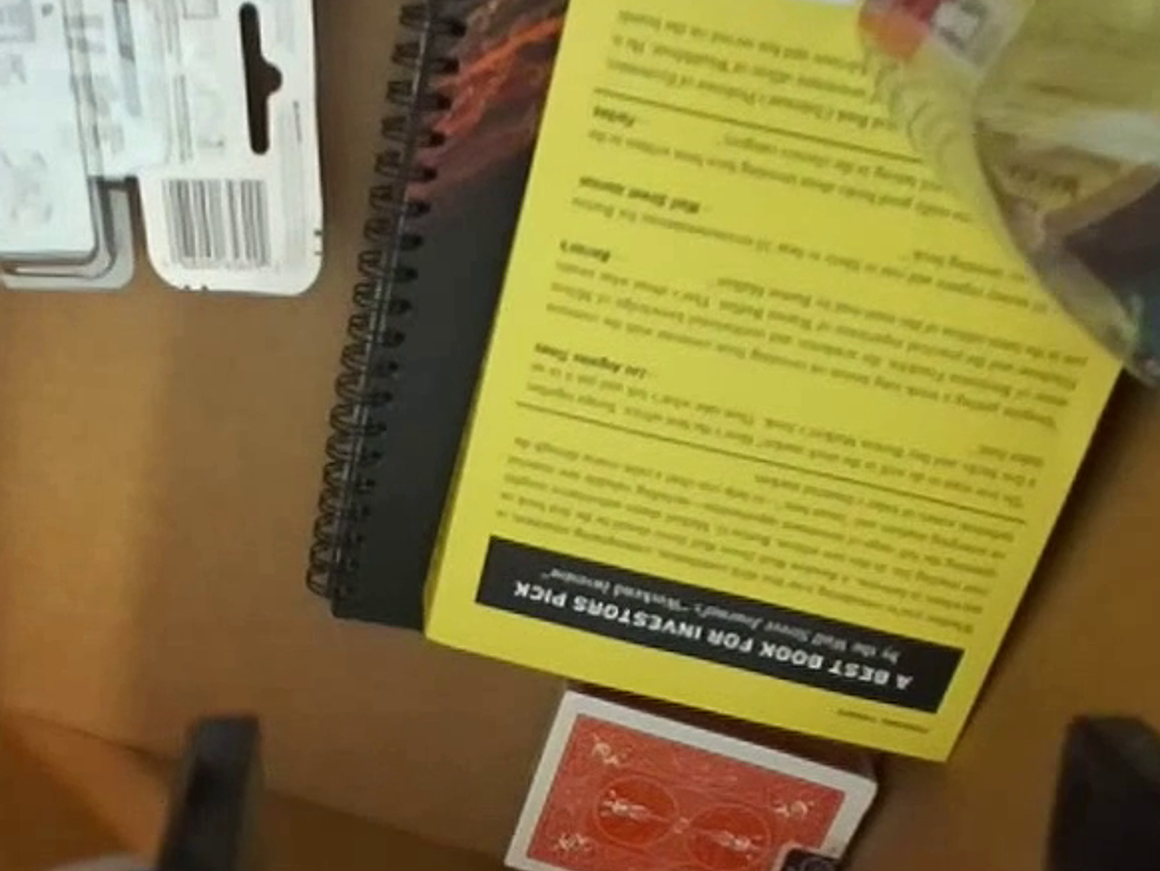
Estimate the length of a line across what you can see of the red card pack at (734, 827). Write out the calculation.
Physical size: about 9.3 cm
Opposite edges: (534, 766), (843, 861)
Size in pixels = sqrt((843 - 534)^2 + (861 - 766)^2) = 323 px
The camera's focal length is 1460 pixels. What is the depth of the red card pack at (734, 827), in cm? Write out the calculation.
Depth = focal length * physical size / size in pixels = 1460 * 9.3 / 323 = 42.0 cm
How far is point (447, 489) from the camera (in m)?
0.389
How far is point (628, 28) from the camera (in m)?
0.308
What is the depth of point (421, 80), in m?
0.350
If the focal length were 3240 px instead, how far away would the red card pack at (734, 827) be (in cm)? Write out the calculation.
Depth = focal length * physical size / size in pixels = 3240 * 9.3 / 323 = 93.3 cm
